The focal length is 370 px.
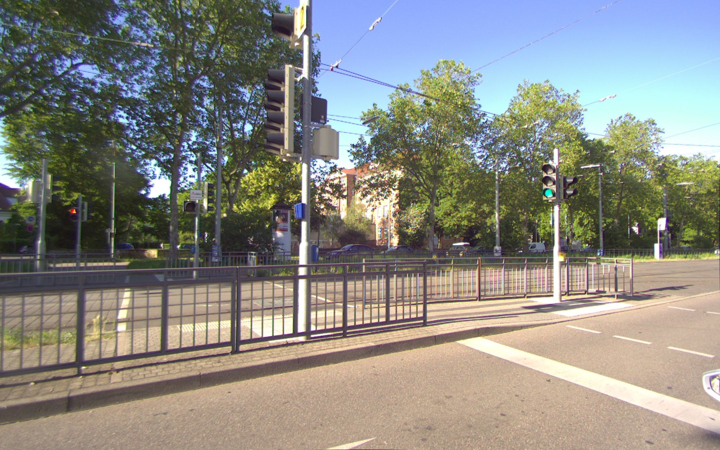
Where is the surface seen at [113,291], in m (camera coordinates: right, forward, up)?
(-6.37, 9.42, -1.55)

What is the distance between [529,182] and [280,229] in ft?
79.5

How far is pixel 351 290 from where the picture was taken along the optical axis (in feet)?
31.3

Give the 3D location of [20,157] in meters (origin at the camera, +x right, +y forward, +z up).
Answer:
(-27.94, 30.12, 5.49)

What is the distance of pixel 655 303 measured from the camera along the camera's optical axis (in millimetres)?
8291

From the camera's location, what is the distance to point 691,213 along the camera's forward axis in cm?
6231

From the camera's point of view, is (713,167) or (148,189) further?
(713,167)

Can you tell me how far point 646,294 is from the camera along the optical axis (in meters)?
9.41

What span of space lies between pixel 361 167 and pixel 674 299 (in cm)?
2788

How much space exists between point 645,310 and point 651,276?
8141 millimetres

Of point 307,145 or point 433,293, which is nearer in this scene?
point 307,145

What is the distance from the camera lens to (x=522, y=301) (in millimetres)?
7899

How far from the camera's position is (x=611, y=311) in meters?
7.35

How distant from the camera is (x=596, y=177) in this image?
4346 centimetres

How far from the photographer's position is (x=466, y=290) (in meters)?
9.38

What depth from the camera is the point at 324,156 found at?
16.5 ft

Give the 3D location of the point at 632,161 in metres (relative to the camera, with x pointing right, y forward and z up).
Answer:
(38.22, 52.25, 9.08)

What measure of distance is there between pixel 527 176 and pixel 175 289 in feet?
113

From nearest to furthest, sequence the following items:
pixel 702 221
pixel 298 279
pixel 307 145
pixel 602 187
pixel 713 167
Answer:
pixel 298 279 → pixel 307 145 → pixel 602 187 → pixel 713 167 → pixel 702 221

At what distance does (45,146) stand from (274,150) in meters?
38.0

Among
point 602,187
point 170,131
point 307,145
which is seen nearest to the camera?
point 307,145

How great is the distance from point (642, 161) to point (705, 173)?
20367 millimetres

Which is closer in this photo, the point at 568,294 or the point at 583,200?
the point at 568,294
